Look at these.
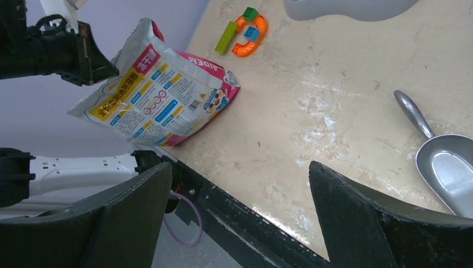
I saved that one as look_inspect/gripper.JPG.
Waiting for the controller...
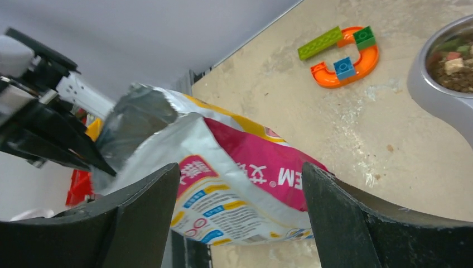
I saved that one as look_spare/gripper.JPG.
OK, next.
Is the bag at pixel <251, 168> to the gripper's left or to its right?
Right.
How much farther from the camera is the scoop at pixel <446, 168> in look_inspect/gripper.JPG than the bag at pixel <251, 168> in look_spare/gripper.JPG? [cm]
11.5 cm.
